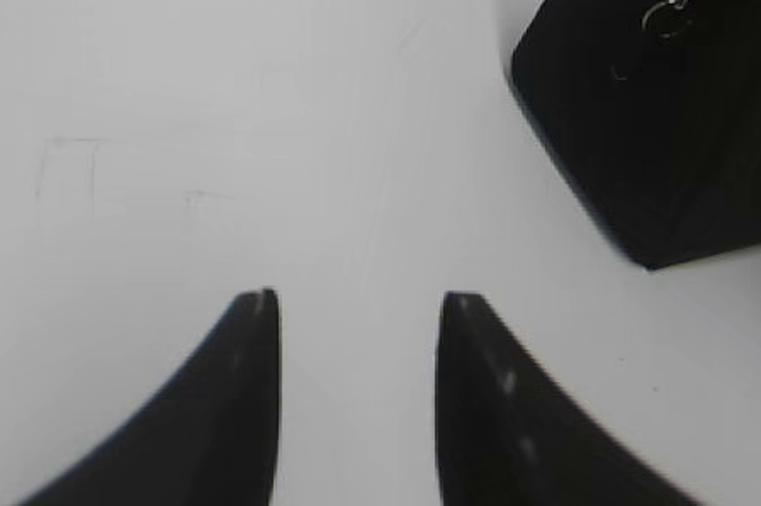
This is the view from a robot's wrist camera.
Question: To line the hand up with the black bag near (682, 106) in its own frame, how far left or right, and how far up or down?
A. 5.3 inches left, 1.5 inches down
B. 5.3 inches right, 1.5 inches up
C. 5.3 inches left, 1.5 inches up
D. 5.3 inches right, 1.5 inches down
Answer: D

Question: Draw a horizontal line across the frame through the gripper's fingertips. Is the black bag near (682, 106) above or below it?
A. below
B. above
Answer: B

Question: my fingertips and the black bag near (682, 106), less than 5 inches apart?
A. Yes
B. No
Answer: B

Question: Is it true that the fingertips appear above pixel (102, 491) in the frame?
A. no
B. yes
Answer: B

